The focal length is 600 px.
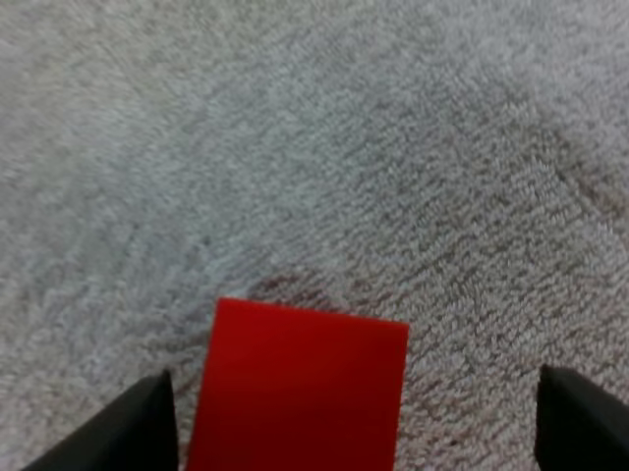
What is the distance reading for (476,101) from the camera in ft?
0.559

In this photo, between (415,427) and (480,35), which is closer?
(415,427)

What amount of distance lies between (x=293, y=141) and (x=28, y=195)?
7.3cm

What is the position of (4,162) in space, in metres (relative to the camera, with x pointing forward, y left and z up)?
(0.164, 0.086, 0.023)

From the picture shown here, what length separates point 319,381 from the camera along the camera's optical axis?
11.6 centimetres

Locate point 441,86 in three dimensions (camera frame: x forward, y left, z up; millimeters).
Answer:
(171, -34, 45)

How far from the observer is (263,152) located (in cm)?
16.6

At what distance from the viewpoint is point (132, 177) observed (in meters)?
0.164

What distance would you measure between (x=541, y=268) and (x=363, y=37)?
8.2cm

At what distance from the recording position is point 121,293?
6.21 inches

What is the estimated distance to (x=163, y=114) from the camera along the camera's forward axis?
16.8 cm

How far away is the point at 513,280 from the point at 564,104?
5.3 centimetres

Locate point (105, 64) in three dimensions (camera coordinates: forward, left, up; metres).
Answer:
(0.170, 0.061, 0.051)

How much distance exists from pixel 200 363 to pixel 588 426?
0.316 feet

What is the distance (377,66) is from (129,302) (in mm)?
95

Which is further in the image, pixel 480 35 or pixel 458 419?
pixel 480 35

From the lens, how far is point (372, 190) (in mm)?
165

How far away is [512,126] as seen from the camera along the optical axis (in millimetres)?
169

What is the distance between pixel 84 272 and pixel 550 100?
137 millimetres

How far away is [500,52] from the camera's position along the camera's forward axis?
17.3 cm
